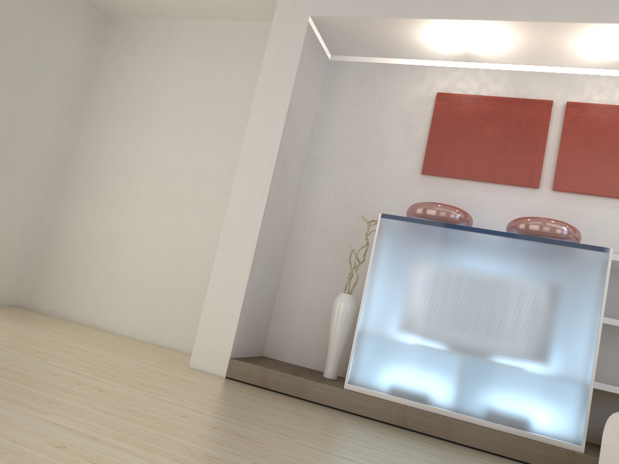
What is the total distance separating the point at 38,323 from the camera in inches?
202

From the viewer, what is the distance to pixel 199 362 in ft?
14.7

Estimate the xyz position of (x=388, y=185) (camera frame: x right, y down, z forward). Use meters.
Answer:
(0.74, -0.43, 5.00)

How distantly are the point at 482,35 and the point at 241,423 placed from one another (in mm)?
3616

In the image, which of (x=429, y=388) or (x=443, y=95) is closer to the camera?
(x=429, y=388)

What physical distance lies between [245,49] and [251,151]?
5.57 ft

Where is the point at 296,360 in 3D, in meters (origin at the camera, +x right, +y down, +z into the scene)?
(-0.12, 1.19, 4.95)

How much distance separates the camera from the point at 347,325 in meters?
4.50

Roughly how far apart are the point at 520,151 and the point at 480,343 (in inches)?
71.3

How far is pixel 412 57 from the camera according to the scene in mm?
5132

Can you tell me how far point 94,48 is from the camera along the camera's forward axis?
6.47 metres

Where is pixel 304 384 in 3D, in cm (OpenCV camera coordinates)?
(-4, 119, 417)

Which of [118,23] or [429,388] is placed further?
[118,23]

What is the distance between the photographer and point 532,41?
14.6 feet

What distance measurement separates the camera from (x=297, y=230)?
205 inches

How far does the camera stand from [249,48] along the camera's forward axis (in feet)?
19.0

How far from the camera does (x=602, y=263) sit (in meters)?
3.72

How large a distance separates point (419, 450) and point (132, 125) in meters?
4.63

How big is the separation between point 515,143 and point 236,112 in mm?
2812

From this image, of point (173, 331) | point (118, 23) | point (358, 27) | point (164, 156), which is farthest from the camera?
point (118, 23)

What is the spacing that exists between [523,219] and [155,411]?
293cm

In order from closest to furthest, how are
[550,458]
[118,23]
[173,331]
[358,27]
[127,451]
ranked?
[127,451] → [550,458] → [358,27] → [173,331] → [118,23]

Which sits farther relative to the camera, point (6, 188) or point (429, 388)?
point (6, 188)
